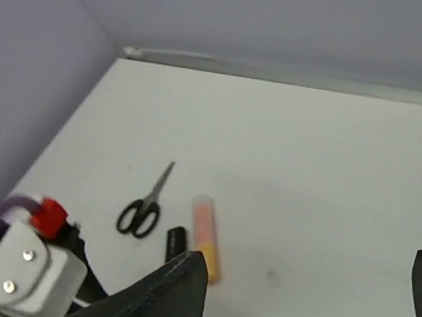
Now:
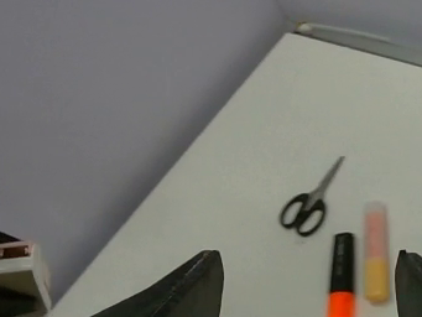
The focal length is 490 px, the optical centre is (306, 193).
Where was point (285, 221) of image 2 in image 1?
[121, 227]
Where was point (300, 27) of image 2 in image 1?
[131, 53]
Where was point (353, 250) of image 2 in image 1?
[185, 241]
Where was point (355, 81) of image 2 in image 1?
[183, 94]
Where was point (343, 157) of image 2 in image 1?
[174, 163]
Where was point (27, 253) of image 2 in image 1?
moved
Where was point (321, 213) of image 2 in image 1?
[155, 215]
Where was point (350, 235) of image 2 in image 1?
[182, 229]
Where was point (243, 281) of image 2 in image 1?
hidden
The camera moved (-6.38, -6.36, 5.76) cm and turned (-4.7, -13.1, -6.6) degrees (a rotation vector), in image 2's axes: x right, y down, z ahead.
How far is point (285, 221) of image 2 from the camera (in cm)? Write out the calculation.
In image 1: (121, 227)
Lens distortion: small
With the camera's turn undone = (121, 227) rotated by (4.7, 13.1, 6.6) degrees = (240, 172)
Shift in y = 172 − 221 = -49 px
Pixels from centre = 172 − 193 = -21 px
Depth = (focal length × move down − pixels from centre × move ahead) / shift = (490 × (-6.36) − (-21) × 5.76) / (-49) = (-3116.4 − (-120.96)) / (-49) = -2995.44 / (-49) = 61.1 cm
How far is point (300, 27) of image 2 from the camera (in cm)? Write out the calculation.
In image 1: (131, 53)
Lens distortion: small
With the camera's turn undone = (131, 53) rotated by (4.7, 13.1, 6.6) degrees = (265, 4)
Shift in x = 265 − 300 = -35 px
Pixels from centre = 265 − 306 = -41 px
Depth = (focal length × move right − pixels from centre × move ahead) / shift = (490 × (-6.38) − (-41) × 5.76) / (-35) = (-3126.2 − (-236.16)) / (-35) = -2890.04 / (-35) = 82.6 cm
